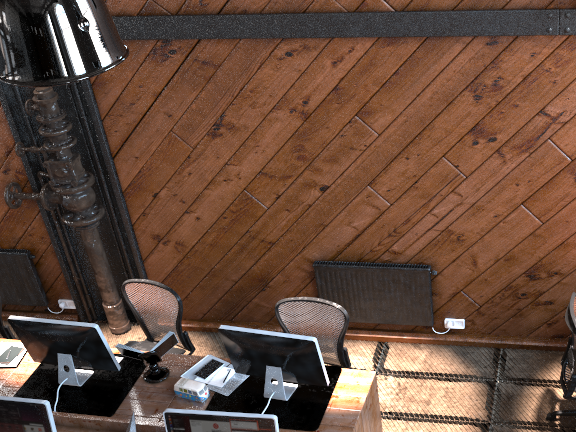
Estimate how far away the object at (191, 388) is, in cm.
631.8
